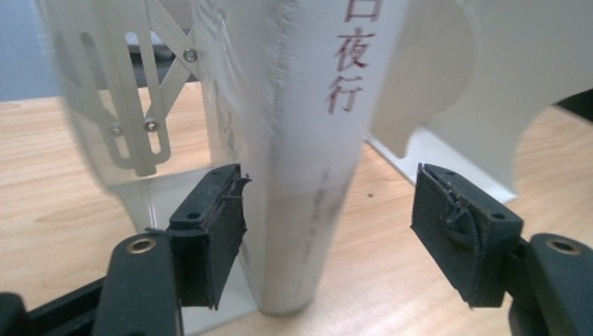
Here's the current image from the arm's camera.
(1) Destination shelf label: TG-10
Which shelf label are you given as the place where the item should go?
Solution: Shelf TG-10
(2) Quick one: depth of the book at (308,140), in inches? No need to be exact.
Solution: ~4 in
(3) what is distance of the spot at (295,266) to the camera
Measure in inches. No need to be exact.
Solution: ~6 in
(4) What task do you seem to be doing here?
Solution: You seem to be gripping a book that stands between bookends, either placing it or taking it out.
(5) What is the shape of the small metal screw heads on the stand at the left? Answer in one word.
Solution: Round
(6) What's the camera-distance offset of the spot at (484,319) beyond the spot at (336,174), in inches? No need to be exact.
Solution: ~3 in
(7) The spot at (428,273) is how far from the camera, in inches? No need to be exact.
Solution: ~9 in
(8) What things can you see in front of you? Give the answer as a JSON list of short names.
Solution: ["white book", "metal bookend stand", "wooden table", "black gripper fingers"]
